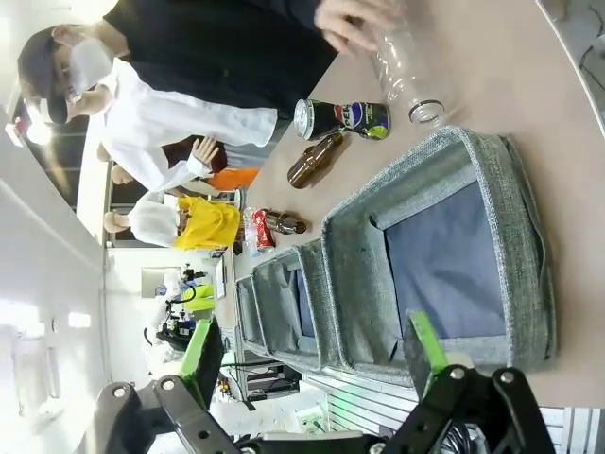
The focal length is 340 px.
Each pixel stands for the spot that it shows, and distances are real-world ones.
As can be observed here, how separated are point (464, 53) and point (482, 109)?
0.249ft

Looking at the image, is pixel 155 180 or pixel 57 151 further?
pixel 57 151

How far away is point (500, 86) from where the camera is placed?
289 mm

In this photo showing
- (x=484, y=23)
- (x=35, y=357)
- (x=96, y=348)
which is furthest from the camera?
(x=96, y=348)

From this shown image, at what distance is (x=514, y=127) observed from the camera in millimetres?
281

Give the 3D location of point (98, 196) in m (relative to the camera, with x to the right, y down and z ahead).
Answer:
(-3.576, -0.650, 5.231)

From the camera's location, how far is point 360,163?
0.56m

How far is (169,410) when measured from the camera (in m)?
0.08

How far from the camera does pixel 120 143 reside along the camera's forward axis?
1.11 metres

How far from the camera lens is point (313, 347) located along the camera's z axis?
71.7 centimetres

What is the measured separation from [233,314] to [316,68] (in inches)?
85.60

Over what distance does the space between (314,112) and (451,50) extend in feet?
0.64

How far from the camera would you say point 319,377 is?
3.476ft

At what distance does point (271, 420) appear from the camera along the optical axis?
3.151 ft

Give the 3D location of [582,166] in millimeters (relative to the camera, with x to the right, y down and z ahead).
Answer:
(236, -56, 216)

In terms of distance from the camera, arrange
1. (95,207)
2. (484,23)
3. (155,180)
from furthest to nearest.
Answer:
(95,207)
(155,180)
(484,23)

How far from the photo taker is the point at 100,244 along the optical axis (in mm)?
5142

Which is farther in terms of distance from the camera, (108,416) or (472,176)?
(472,176)

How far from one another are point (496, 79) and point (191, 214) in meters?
2.65

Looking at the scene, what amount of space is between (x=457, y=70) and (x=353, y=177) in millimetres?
273

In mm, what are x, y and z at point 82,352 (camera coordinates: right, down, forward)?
(-2799, 1508, 3529)

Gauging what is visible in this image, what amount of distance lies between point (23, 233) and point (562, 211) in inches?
133.69

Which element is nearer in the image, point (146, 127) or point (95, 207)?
point (146, 127)
